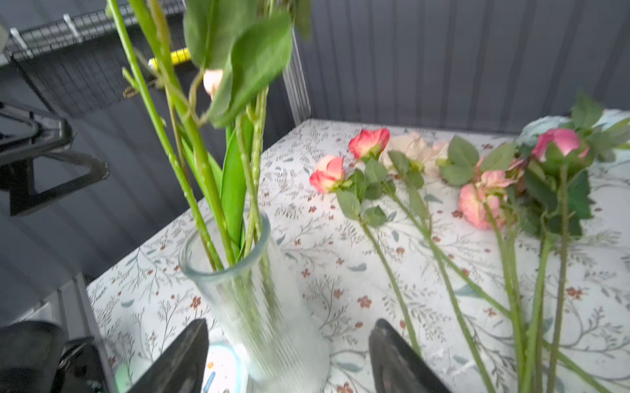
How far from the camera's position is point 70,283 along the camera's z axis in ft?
1.533

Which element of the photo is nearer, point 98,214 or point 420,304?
point 420,304

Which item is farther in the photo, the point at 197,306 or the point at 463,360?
the point at 197,306

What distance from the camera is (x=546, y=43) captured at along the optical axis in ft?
1.494

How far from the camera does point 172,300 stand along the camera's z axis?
1.260 feet

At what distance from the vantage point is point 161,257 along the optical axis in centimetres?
46.5

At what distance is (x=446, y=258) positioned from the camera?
34.7 centimetres

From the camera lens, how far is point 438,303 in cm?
31.1

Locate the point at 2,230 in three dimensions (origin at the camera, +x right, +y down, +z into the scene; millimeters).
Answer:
(-554, 57, 381)

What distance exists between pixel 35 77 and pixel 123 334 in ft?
1.376

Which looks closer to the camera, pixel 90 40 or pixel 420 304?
pixel 420 304

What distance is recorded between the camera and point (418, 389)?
0.227 ft

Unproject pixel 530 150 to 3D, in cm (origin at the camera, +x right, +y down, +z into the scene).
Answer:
(29.6, -6.0, 37.6)

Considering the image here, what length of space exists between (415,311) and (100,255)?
627 millimetres

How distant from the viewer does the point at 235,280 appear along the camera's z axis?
0.150 metres

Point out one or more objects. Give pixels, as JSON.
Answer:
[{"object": "ribbed clear glass vase", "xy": [266, 321]}]

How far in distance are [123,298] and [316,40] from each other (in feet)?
2.410

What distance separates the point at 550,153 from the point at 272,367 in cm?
40.1
